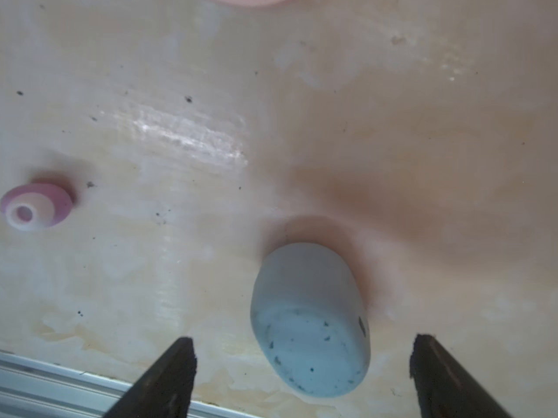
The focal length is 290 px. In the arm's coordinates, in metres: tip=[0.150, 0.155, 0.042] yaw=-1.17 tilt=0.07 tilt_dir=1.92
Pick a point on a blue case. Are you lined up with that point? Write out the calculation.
Blue case: pixel (311, 320)
Spot straight below the gripper: (304, 336)
Gap right in the picture ≈ 0.002 m
Gap up in the picture ≈ 0.007 m
Picture right, in the arm's axes = (cos(yaw), sin(yaw)) = (cos(-1.17), sin(-1.17)) = (0.390, -0.921)
Picture up, in the arm's axes = (-sin(yaw), cos(yaw)) = (0.921, 0.390)
Move = gap right × picture right + gap up × picture up = 0.002 × (0.390, -0.921) + 0.007 × (0.921, 0.390) = (0.007, 0.001) m
Goal = tip + move = (0.150, 0.155) + (0.007, 0.001) = (0.157, 0.156) m
Distance to move = √(0.007² + 0.001²) = 0.007 m
Lined up (within 0.02 m)? 0.007 < 0.02, so yes
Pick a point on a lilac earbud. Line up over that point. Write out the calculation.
Lilac earbud: pixel (36, 206)
Spot straight below the gripper: (304, 336)
Gap right in the picture ≈ -0.091 m
Gap up in the picture ≈ 0.039 m
Picture right, in the arm's axes = (cos(yaw), sin(yaw)) = (cos(-1.17), sin(-1.17)) = (0.390, -0.921)
Picture up, in the arm's axes = (-sin(yaw), cos(yaw)) = (0.921, 0.390)
Move = gap right × picture right + gap up × picture up = -0.091 × (0.390, -0.921) + 0.039 × (0.921, 0.390) = (0.000, 0.099) m
Goal = tip + move = (0.150, 0.155) + (0.000, 0.099) = (0.150, 0.254) m
Distance to move = √(0.000² + 0.099²) = 0.099 m
Lined up before the move (within 0.02 m)? 0.099 ≥ 0.02, so no
